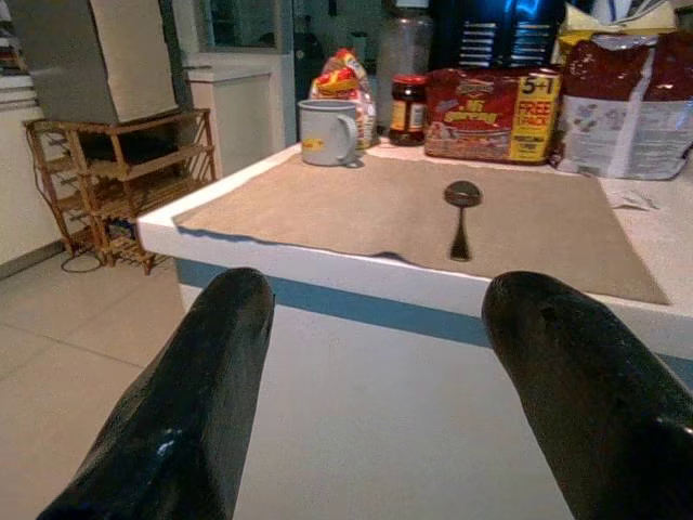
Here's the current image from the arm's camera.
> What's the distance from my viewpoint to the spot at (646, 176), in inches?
That's 21.4 in.
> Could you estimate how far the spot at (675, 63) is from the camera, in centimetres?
Depth: 49.8 cm.
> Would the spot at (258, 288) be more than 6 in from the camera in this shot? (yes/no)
no
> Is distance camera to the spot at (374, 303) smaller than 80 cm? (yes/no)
yes
